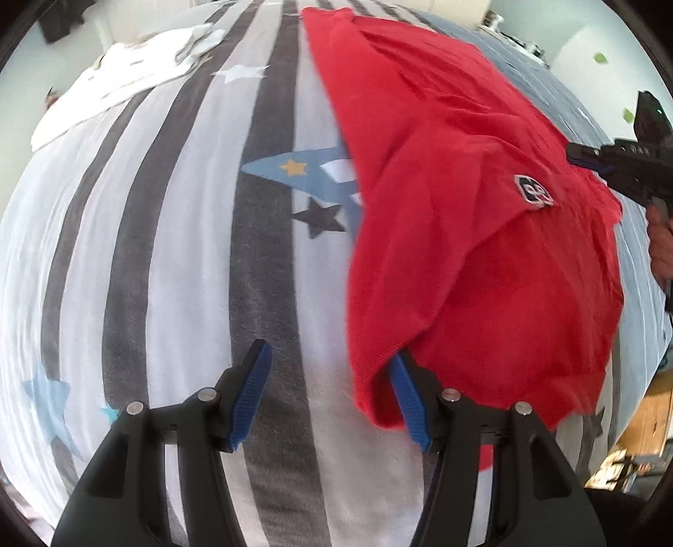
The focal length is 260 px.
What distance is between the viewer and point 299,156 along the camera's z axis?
0.160 meters

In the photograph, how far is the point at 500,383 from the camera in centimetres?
12.0

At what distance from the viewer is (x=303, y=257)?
139mm

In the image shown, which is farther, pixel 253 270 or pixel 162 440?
pixel 253 270

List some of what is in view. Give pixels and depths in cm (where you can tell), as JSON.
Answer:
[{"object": "red shirt", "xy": [463, 211]}, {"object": "white garment", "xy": [126, 80]}, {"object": "striped bedcover", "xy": [168, 253], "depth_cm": 13.0}]

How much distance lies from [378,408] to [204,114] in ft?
0.803

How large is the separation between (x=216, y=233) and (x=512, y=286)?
0.607ft

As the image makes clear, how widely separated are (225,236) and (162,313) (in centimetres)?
5.7

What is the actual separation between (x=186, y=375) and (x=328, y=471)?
89mm

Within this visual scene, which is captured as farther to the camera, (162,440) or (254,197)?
(254,197)

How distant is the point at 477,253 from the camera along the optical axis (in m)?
0.142

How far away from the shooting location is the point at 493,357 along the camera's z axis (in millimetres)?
124

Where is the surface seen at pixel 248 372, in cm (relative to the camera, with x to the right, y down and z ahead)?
(-3.3, 3.6, 9.3)

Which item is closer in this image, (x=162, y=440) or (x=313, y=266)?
(x=162, y=440)

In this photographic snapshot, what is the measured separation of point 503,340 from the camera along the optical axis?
4.99 inches

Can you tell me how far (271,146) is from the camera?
0.526ft

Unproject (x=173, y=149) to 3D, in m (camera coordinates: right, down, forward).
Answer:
(-0.124, -0.101, 0.153)

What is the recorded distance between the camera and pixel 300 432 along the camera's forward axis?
0.112 meters
